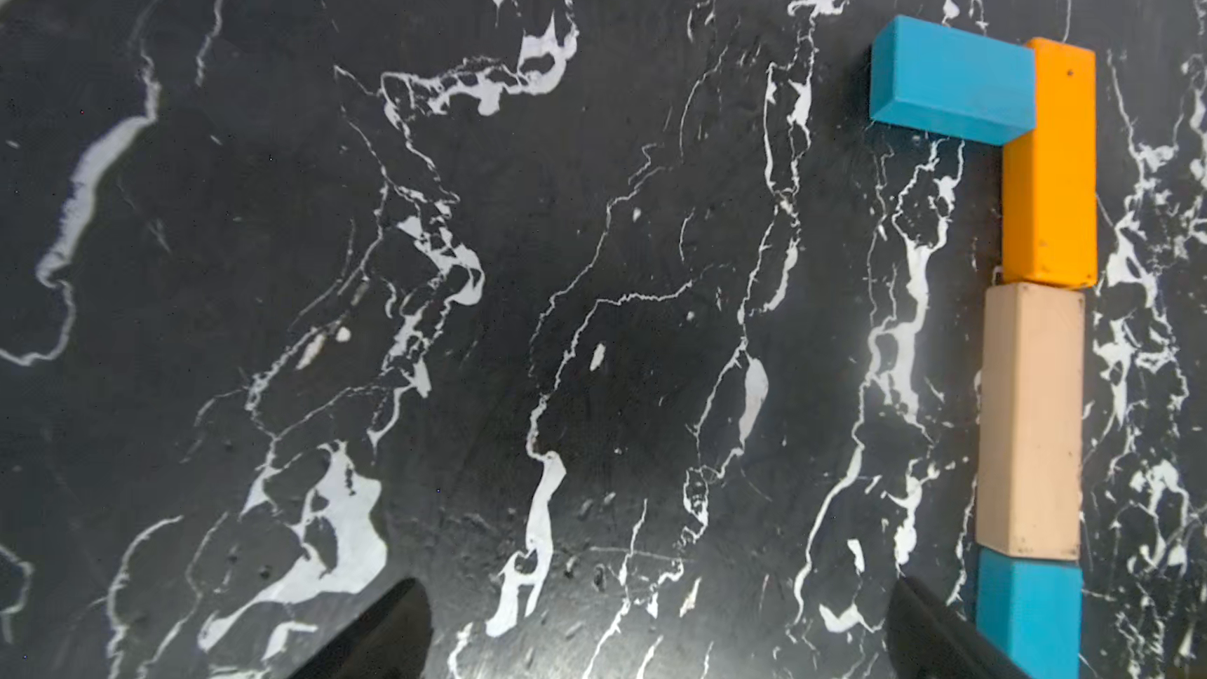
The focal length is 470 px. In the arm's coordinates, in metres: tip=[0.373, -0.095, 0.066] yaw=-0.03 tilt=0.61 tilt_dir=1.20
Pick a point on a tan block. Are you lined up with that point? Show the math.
Tan block: at (1035, 316)
Spot straight below the gripper: (619, 524)
Error right in the image ~ 0.146 m
Error up in the image ~ 0.063 m
Image right, in the arm's axes = (cos(yaw), sin(yaw)) = (cos(-0.03), sin(-0.03)) = (1.000, -0.030)
Image up, in the arm's axes = (-sin(yaw), cos(yaw)) = (0.030, 1.000)
Move = error right * image right + error up * image up = 0.146 * (1.000, -0.030) + 0.063 * (0.030, 1.000) = (0.148, 0.059) m
New position = tip + move = (0.373, -0.095) + (0.148, 0.059) = (0.521, -0.036) m
Distance to move = sqrt(0.148**2 + 0.059**2) = 0.159 m
Lined up (within 0.02 m)? 0.159 >= 0.02, so no
